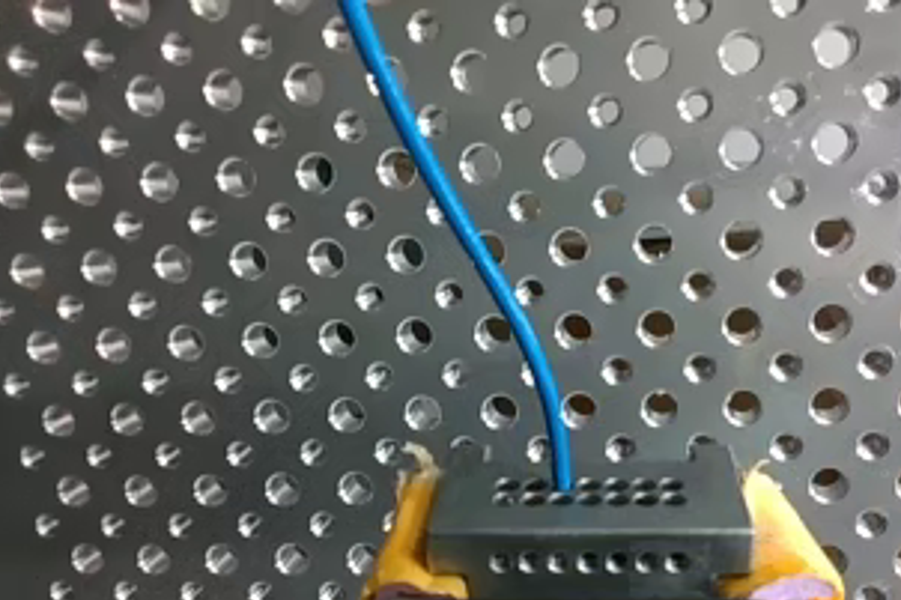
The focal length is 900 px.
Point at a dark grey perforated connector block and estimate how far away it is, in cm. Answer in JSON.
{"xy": [642, 535], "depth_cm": 12.0}
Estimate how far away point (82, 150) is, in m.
0.221
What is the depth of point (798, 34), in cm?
19.5
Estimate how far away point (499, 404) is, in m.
0.230
